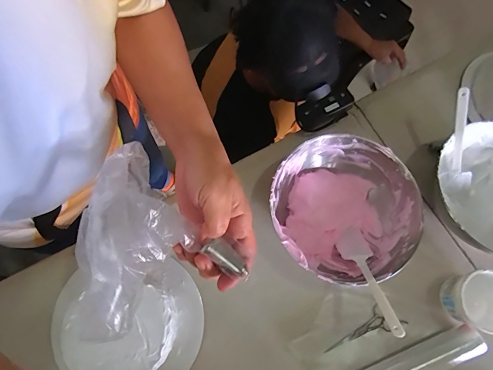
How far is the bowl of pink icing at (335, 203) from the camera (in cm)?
57.9
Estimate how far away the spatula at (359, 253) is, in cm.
51.0
